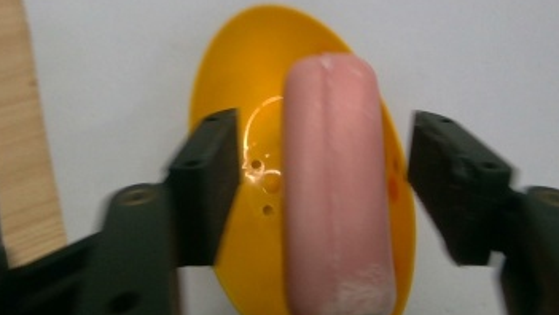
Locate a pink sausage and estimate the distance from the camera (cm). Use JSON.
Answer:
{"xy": [335, 193], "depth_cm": 10.1}

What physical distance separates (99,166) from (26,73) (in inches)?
3.21

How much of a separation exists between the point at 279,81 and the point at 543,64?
0.154 m

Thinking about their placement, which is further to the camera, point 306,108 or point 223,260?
point 223,260

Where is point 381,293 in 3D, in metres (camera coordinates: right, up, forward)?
(0.028, -0.037, 0.093)

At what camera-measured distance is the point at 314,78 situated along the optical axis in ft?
0.319

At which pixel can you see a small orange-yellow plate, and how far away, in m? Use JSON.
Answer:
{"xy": [238, 73], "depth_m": 0.143}

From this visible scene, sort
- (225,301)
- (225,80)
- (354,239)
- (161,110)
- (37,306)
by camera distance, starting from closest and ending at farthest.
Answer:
1. (37,306)
2. (354,239)
3. (225,80)
4. (225,301)
5. (161,110)

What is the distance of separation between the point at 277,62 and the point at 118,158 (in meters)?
0.098

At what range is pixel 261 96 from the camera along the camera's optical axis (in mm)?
152

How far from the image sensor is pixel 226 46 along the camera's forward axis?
0.136 metres

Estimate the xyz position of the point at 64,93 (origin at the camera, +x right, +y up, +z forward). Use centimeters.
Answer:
(-11.5, 3.5, 19.2)

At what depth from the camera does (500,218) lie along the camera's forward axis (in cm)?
7.3

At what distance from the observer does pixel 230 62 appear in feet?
0.457

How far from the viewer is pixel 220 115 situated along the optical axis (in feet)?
0.339

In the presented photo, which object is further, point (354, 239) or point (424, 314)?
point (424, 314)

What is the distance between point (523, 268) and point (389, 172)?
0.059 metres

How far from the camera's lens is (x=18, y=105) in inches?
8.07

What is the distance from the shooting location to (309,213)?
0.101 meters
